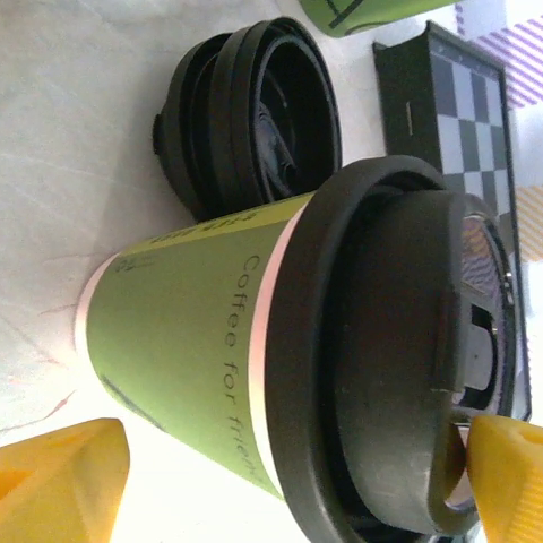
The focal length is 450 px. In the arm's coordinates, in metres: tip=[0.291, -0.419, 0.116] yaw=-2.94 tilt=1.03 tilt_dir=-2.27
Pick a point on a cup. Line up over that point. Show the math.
Cup: at (196, 339)
Where the gripper would land: (294, 441)
Offset right in the image ≈ -0.015 m
Offset up in the image ≈ 0.021 m
Image right, in the arm's axes = (cos(yaw), sin(yaw)) = (cos(-2.94), sin(-2.94)) = (-0.980, -0.200)
Image up, in the arm's axes = (-sin(yaw), cos(yaw)) = (0.200, -0.980)
Move = offset right · image right + offset up · image up = -0.015 · (-0.980, -0.200) + 0.021 · (0.200, -0.980) = (0.019, -0.018) m
Target = tip + move = (0.291, -0.419) + (0.019, -0.018) = (0.310, -0.437) m
Length of the move = √(0.019² + (-0.018)²) = 0.026 m
Lined up already (within 0.02 m)? 0.026 ≥ 0.02, so no
